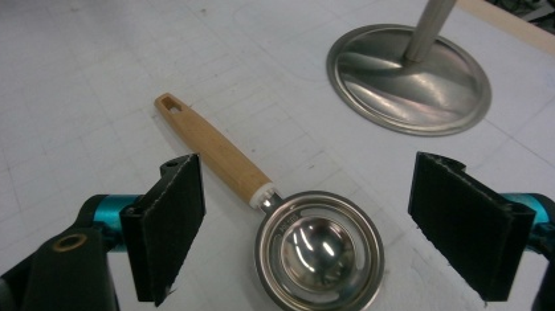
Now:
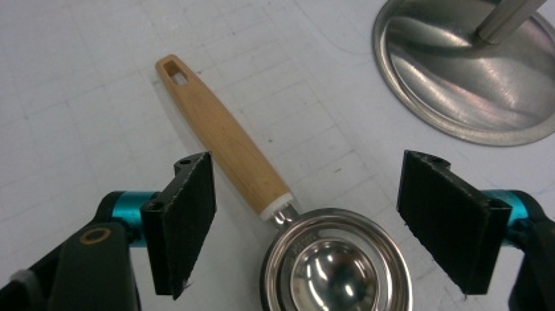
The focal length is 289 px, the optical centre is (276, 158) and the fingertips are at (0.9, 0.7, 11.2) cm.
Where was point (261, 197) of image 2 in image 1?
[248, 186]
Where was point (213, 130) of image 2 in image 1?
[205, 142]
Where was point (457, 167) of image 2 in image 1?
[409, 155]
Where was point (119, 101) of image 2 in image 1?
[125, 133]
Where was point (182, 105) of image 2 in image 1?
[178, 127]
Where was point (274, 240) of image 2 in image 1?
[263, 222]
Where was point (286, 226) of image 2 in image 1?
[273, 209]
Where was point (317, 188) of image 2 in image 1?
[296, 182]
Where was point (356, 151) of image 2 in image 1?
[325, 151]
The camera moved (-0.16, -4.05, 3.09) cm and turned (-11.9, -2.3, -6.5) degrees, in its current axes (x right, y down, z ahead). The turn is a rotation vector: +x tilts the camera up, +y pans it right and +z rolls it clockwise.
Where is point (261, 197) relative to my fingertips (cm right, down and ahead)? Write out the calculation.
Same point in image 1: (248, 186)
Lens distortion: small
With the camera's turn undone = (248, 186) rotated by (11.9, 2.3, 6.5) degrees = (260, 123)
Disparity in y = 123 - 197 = -74 px
Pixels from centre = 123 - 158 = -35 px
Depth = (focal length * move down - pixels from centre * move ahead) / disparity = (289 * (-4.05) - (-35) * 3.09) / (-74) = (-1170.45 - (-108.15)) / (-74) = -1062.3 / (-74) = 14.4 cm
Right of the camera = (x - centre x) * depth / focal length = (261 - 276) * 14.4 / 289 = -0.7 cm
Down from the camera = (y - centre y) * depth / focal length = (197 - 158) * 14.4 / 289 = 1.9 cm
From the fingertips = (right, down, depth) - fingertips = (-0.7, 1.9, 14.4) - (0.9, 0.7, 11.2) = (-1.6, 1.2, 3.2) cm
Would closing now pinch that exact spot? no
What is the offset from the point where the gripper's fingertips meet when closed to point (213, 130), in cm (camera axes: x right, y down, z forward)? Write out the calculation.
Same point in image 1: (205, 142)
Lens distortion: small
With the camera's turn undone = (205, 142) rotated by (11.9, 2.3, 6.5) degrees = (221, 73)
Disparity in y = 73 - 130 = -57 px
Pixels from centre = 73 - 158 = -85 px
Depth = (focal length * move down - pixels from centre * move ahead) / disparity = (289 * (-4.05) - (-85) * 3.09) / (-57) = (-1170.45 - (-262.65)) / (-57) = -907.8 / (-57) = 15.9 cm
Right of the camera = (x - centre x) * depth / focal length = (213 - 276) * 15.9 / 289 = -3.5 cm
Down from the camera = (y - centre y) * depth / focal length = (130 - 158) * 15.9 / 289 = -1.5 cm
From the fingertips = (right, down, depth) - fingertips = (-3.5, -1.5, 15.9) - (0.9, 0.7, 11.2) = (-4.4, -2.2, 4.7) cm
Would closing now pinch that exact spot? no
